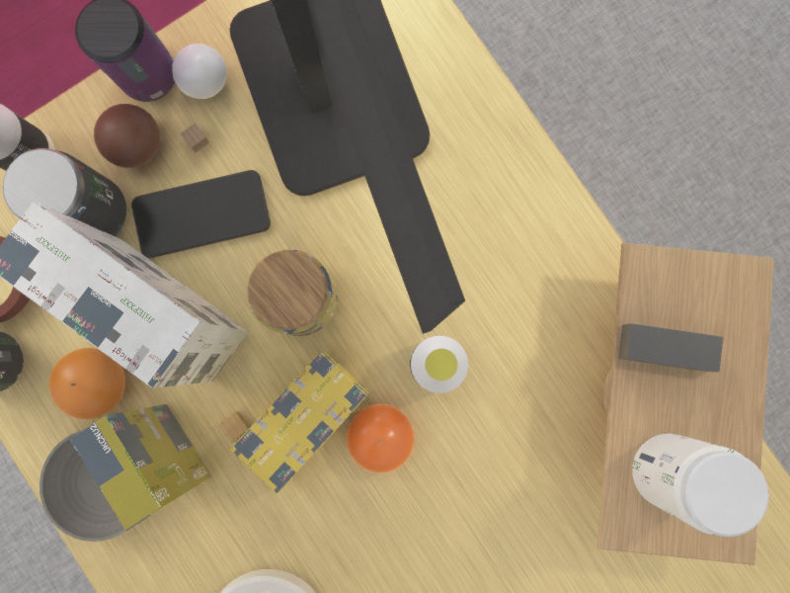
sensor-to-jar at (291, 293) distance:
75 centimetres.
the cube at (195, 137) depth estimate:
85 centimetres.
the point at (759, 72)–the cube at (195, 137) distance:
133 centimetres.
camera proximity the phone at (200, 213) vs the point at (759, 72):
The phone at (200, 213).
